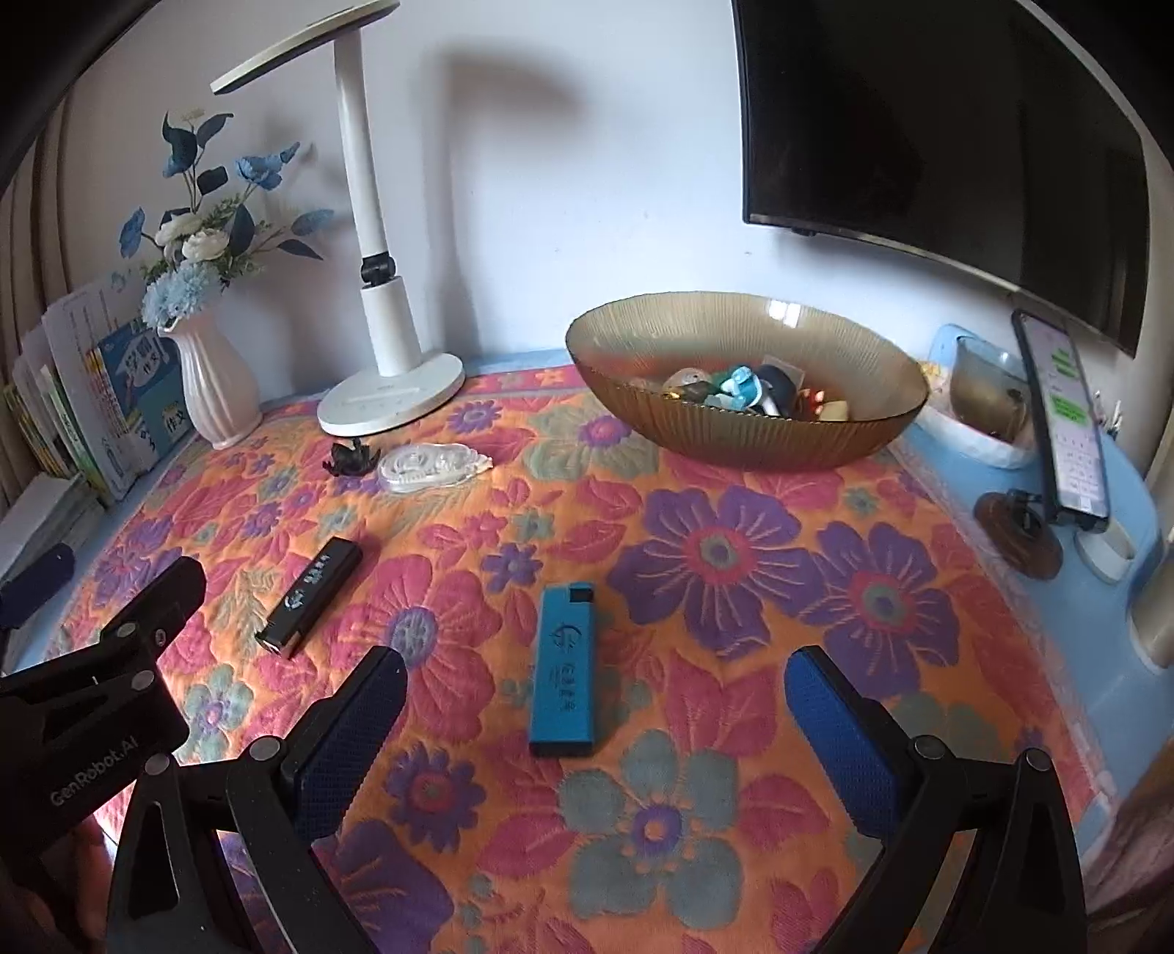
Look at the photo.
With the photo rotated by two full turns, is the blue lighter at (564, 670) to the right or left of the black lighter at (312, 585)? right
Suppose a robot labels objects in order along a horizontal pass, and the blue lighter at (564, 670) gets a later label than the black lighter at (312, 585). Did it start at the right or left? left
